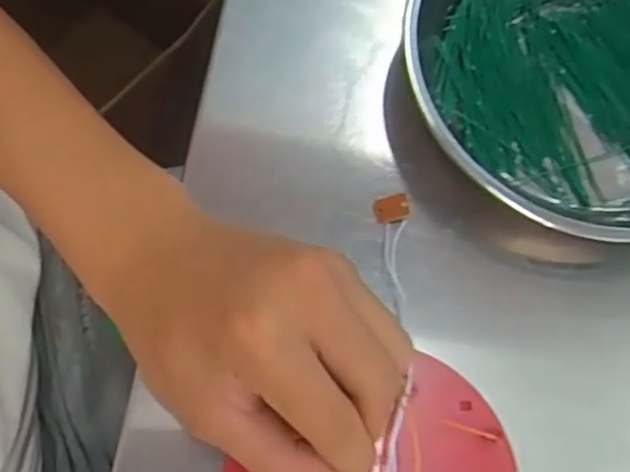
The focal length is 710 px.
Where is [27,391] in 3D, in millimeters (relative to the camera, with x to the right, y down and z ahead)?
(-160, 87, 400)

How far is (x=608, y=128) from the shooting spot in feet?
1.183

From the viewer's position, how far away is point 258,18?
14.92 inches

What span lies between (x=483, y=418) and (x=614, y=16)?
22.4 centimetres

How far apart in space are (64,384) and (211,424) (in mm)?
229

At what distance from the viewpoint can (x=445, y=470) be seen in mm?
299

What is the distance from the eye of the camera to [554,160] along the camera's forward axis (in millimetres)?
353

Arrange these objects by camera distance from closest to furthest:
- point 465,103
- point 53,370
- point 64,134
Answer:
point 64,134, point 465,103, point 53,370

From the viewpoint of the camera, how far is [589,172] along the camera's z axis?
1.157 ft

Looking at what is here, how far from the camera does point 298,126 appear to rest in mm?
367

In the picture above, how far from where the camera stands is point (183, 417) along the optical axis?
10.53 inches

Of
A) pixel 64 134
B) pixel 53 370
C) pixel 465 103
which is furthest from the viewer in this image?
pixel 53 370

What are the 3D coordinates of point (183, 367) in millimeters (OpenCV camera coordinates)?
(-48, 48, 258)

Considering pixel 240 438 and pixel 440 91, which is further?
pixel 440 91

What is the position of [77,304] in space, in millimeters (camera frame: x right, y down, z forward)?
(-150, 43, 450)

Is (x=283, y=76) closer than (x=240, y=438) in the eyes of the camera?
No

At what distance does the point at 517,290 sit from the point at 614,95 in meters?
0.115

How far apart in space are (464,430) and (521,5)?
0.743ft

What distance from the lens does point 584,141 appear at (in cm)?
35.7

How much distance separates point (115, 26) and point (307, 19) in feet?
2.448

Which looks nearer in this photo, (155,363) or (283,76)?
(155,363)

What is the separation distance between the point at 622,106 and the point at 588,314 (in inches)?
4.35

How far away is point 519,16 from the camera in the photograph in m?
0.377
